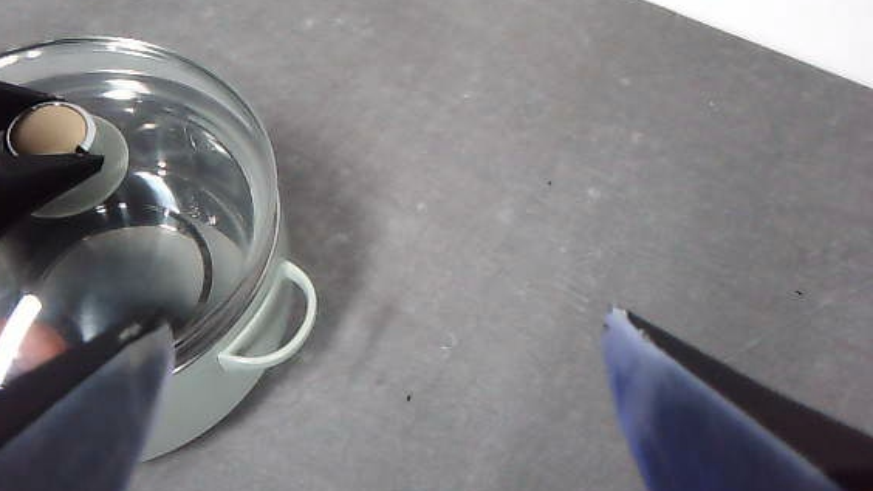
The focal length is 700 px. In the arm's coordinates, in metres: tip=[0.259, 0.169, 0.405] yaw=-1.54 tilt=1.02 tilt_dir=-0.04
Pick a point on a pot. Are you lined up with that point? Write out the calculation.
Pot: at (215, 400)
Going straight down, the gripper lands: below the image
Error right in the image ≈ -0.067 m
Error up in the image ≈ 0.095 m
Image right, in the arm's axes = (cos(yaw), sin(yaw)) = (cos(-1.54), sin(-1.54)) = (0.031, -1.000)
Image up, in the arm's axes = (-sin(yaw), cos(yaw)) = (1.000, 0.031)
Move = error right · image right + error up · image up = -0.067 · (0.031, -1.000) + 0.095 · (1.000, 0.031) = (0.093, 0.070) m
New position = tip + move = (0.259, 0.169) + (0.093, 0.070) = (0.352, 0.239) m
Length of the move = √(0.093² + 0.070²) = 0.116 m
Lined up (within 0.02 m)? 0.116 ≥ 0.02, so no
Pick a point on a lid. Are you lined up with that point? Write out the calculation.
Lid: at (178, 175)
Going straight down, the gripper lands: below the image
Error right in the image ≈ -0.119 m
Error up in the image ≈ 0.260 m
Image right, in the arm's axes = (cos(yaw), sin(yaw)) = (cos(-1.54), sin(-1.54)) = (0.031, -1.000)
Image up, in the arm's axes = (-sin(yaw), cos(yaw)) = (1.000, 0.031)
Move = error right · image right + error up · image up = -0.119 · (0.031, -1.000) + 0.260 · (1.000, 0.031) = (0.256, 0.127) m
New position = tip + move = (0.259, 0.169) + (0.256, 0.127) = (0.515, 0.296) m
Length of the move = √(0.256² + 0.127²) = 0.286 m
Lined up (within 0.02 m)? 0.286 ≥ 0.02, so no
